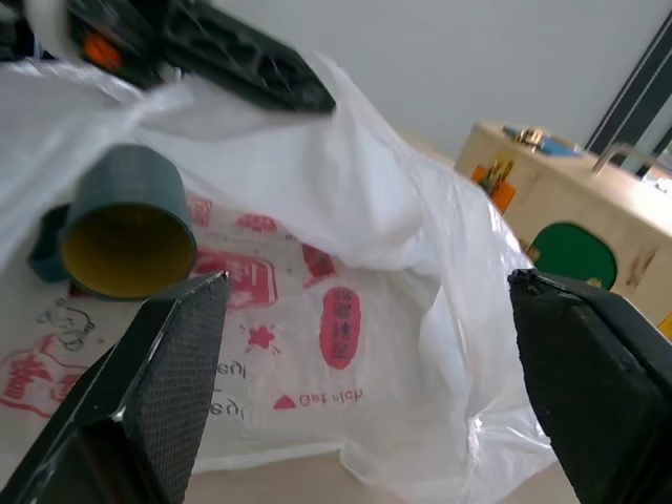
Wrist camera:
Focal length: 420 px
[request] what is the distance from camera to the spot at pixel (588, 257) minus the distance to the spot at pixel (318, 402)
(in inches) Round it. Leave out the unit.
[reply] 4
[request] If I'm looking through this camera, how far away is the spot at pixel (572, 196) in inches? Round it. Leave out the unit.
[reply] 13
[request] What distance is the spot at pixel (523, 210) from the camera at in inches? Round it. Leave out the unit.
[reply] 14
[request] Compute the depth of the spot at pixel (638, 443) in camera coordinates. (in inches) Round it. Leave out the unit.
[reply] 2
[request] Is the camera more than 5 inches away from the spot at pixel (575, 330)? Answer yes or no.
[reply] No
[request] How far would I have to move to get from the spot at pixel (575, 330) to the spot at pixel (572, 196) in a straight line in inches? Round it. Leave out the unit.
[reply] 12
